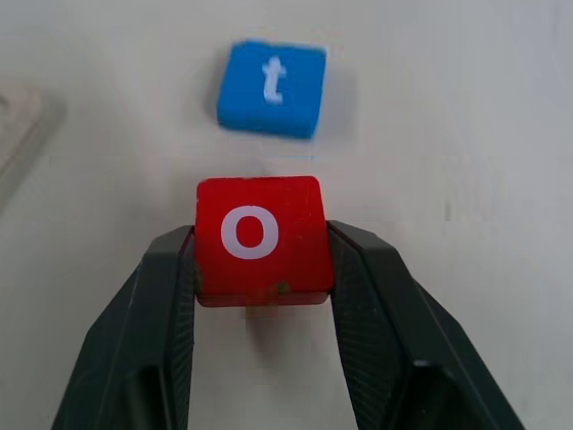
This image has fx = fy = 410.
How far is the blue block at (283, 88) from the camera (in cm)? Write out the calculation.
True span: about 3.1 cm
Endpoints: (222, 80), (320, 94)
Span in pixels = sqrt((320 - 222)^2 + (94 - 80)^2) = 99 px
Distance = focal length * true span / span in pixels = 410 * 3.1 / 99 = 12.8 cm
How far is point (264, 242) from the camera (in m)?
0.095
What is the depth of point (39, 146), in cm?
12.9
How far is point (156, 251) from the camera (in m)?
0.079
